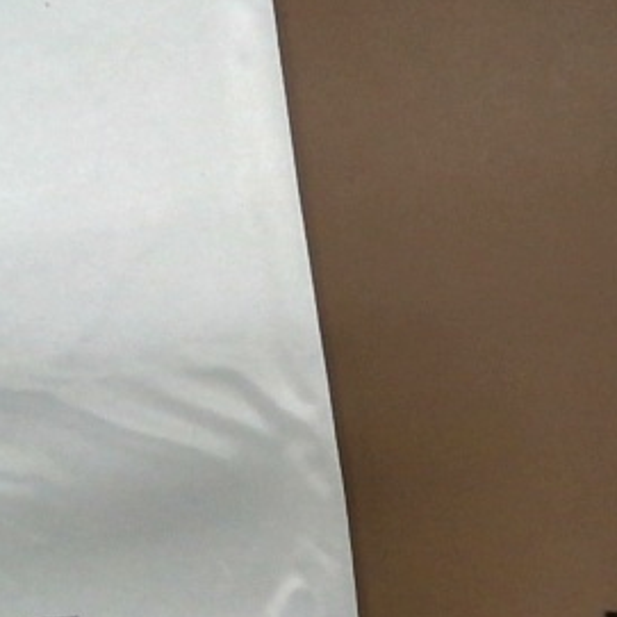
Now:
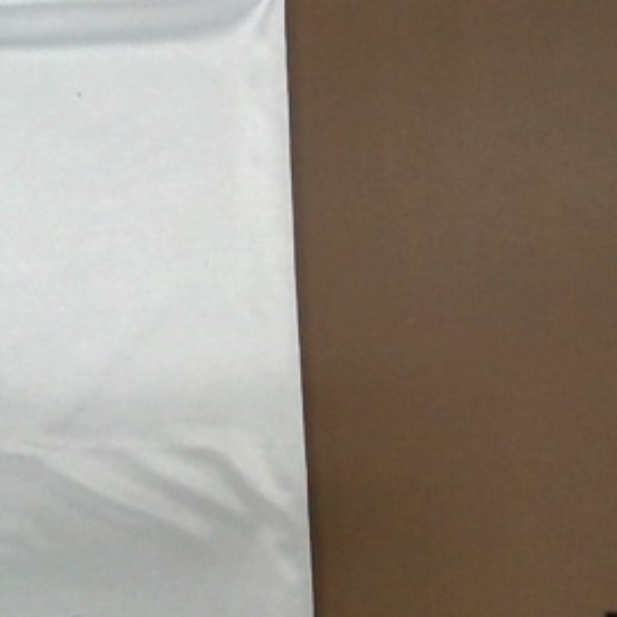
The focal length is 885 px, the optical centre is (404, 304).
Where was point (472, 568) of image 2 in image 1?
[506, 465]
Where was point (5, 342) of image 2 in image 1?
[0, 276]
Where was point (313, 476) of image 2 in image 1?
[334, 387]
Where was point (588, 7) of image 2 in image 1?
out of view
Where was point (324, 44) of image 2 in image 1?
out of view
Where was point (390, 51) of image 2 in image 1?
out of view
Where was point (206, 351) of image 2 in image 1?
[211, 267]
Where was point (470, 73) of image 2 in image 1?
out of view
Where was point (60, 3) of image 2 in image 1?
out of view
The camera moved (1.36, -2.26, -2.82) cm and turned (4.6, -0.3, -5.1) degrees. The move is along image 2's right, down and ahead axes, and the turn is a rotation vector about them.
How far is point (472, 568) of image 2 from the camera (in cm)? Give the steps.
Same point in image 1: (506, 465)
Lens distortion: small
With the camera's turn undone = (506, 465) rotated by (-4.6, 0.3, 5.1) degrees = (494, 549)
Disparity in x = 494 − 472 = 22 px
Pixels from centre = 494 − 404 = 90 px
Depth = (focal length × move right − pixels from centre × move ahead) ÷ disparity = (885 × 1.36 − 90 × (-2.82)) ÷ 22 = (1203.6 − (-253.8)) ÷ 22 = 1457.4 ÷ 22 = 66.2 cm
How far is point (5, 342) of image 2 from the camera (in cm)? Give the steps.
Same point in image 1: (0, 276)
Lens distortion: small
With the camera's turn undone = (0, 276) rotated by (-4.6, 0.3, 5.1) degrees = (7, 311)
Disparity in y = 311 − 342 = -31 px
Pixels from centre = 311 − 304 = 7 px
Depth = (focal length × move down − pixels from centre × move ahead) ÷ disparity = (885 × (-2.26) − 7 × (-2.82)) ÷ (-31) = (-2000.1 − (-19.74)) ÷ (-31) = -1980.36 ÷ (-31) = 63.9 cm
